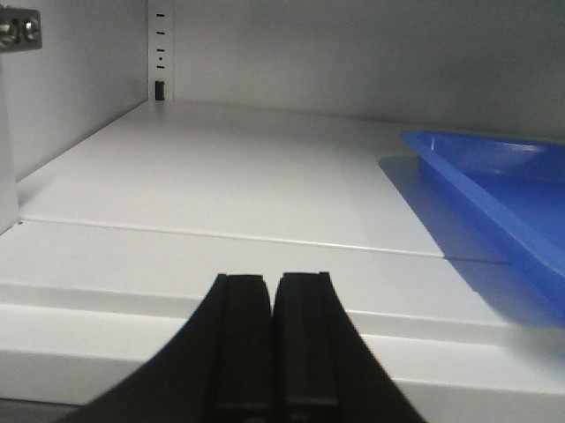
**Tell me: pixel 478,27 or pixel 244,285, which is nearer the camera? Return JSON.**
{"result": "pixel 244,285"}

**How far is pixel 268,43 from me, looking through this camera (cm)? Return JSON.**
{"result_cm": 54}

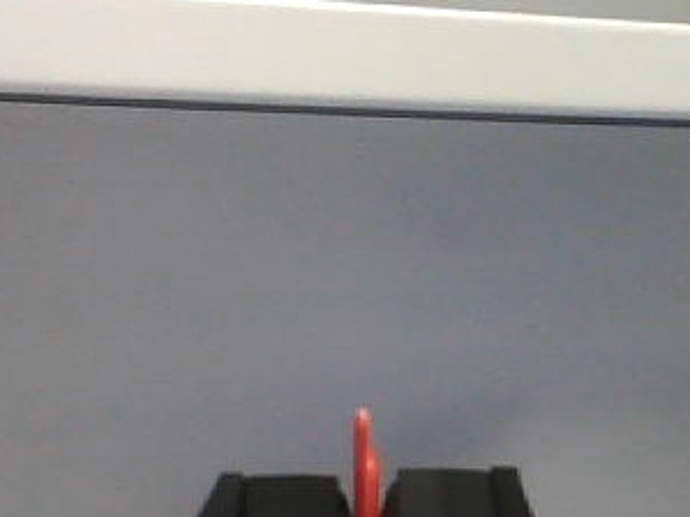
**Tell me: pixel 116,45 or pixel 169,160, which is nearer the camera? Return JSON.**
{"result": "pixel 116,45"}

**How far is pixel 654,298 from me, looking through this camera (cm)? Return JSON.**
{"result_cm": 65}

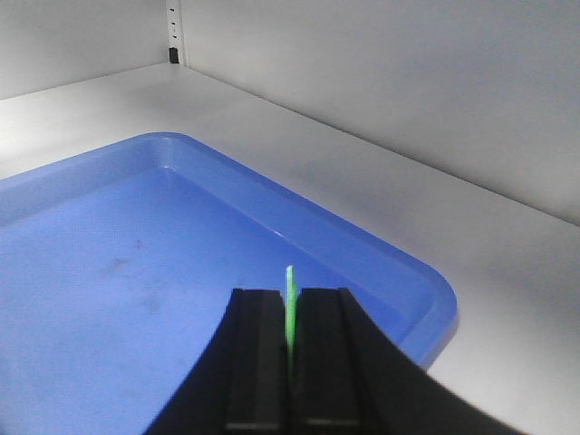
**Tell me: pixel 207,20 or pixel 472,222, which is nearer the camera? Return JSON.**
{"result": "pixel 472,222"}

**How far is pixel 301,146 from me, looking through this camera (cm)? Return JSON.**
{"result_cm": 50}

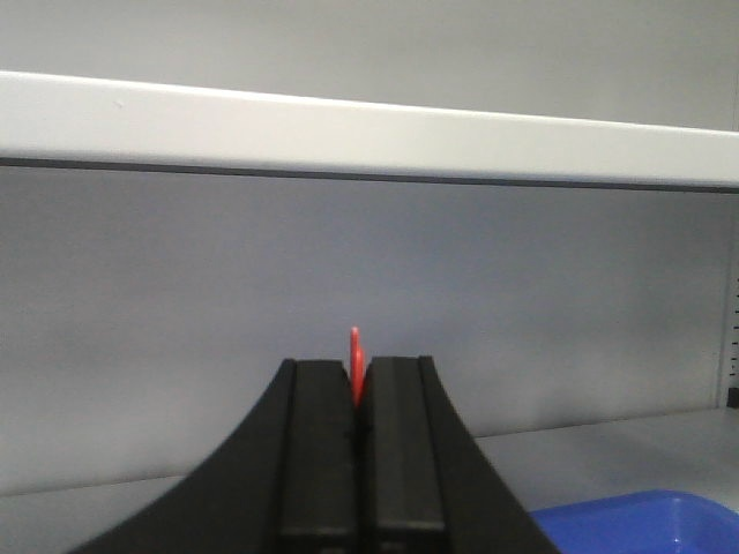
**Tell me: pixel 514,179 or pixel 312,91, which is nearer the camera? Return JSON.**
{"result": "pixel 514,179"}

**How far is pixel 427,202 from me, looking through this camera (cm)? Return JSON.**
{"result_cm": 57}

